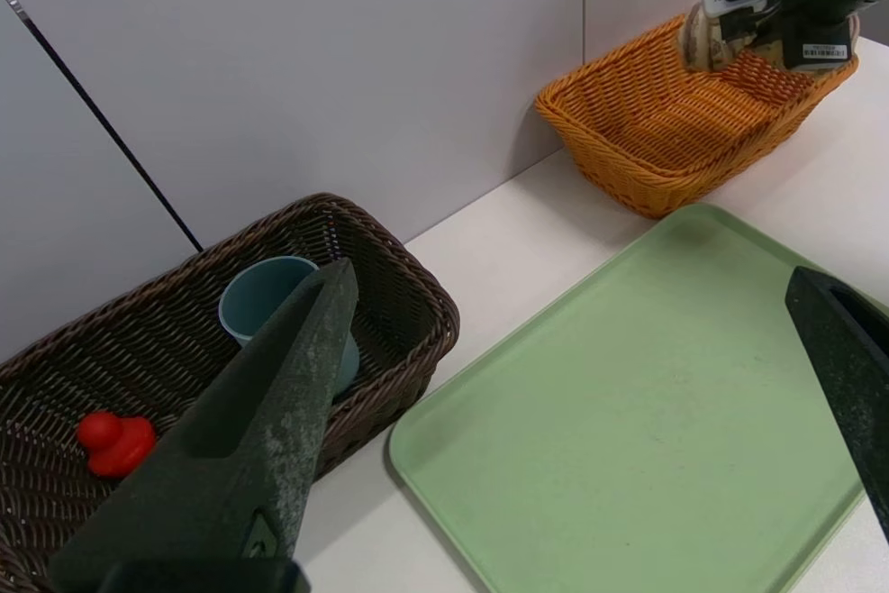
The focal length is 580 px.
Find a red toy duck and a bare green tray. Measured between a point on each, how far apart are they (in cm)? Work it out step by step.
Red toy duck: pixel (117, 440), depth ≈ 41.9 cm
Bare green tray: pixel (653, 423), depth ≈ 44.0 cm
Difference across the image ≈ 39.4 cm
Depth difference = 44.0 - 41.9 = 2.1 cm
Straight-line distance = √(difference across the image² + depth difference²) = √(39.4² + 2.1²) = 39.5 cm
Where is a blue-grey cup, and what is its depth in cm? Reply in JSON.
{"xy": [260, 290], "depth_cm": 42.0}
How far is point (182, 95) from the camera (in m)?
0.370
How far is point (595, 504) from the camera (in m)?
0.407
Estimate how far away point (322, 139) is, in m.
0.455
